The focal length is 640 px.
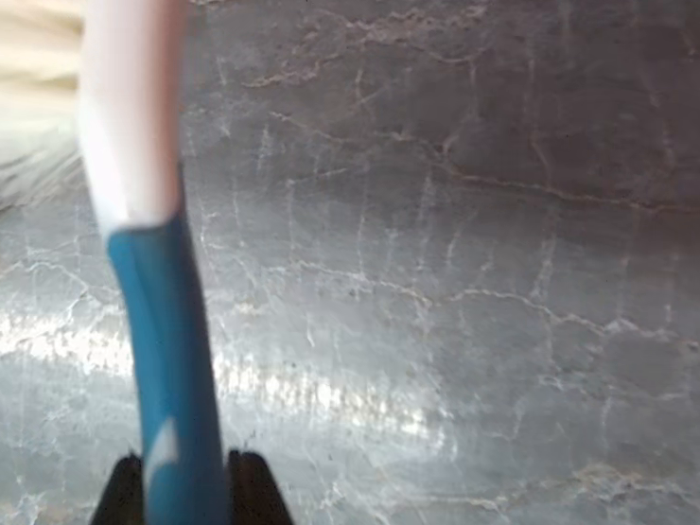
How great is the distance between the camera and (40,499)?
210 millimetres

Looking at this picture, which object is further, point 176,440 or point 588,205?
point 588,205

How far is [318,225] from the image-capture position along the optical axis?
0.194 m

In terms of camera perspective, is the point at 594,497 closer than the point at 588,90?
No

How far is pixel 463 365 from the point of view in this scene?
204 millimetres

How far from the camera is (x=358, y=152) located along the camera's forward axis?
0.190m

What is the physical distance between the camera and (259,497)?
0.088 meters

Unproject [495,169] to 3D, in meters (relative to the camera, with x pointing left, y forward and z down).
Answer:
(-0.038, 0.192, -0.026)

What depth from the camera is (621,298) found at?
7.93 inches

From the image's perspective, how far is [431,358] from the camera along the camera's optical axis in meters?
0.204

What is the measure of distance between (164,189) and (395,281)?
134 millimetres

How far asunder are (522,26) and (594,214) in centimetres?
5.1

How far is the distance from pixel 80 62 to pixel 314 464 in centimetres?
16.4

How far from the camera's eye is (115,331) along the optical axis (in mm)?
198

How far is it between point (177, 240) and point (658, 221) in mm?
161

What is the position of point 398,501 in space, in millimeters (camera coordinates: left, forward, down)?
(-11, 212, 63)

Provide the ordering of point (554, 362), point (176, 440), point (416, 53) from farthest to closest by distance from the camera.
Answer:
point (554, 362) → point (416, 53) → point (176, 440)

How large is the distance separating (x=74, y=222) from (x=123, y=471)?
12.1 cm

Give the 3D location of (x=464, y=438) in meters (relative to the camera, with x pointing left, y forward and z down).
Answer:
(-0.029, 0.209, 0.045)

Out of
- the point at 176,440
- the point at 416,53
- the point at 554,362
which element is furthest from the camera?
the point at 554,362

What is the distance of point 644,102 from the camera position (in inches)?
7.50

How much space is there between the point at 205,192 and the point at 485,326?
0.087 meters

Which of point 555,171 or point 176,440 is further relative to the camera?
point 555,171
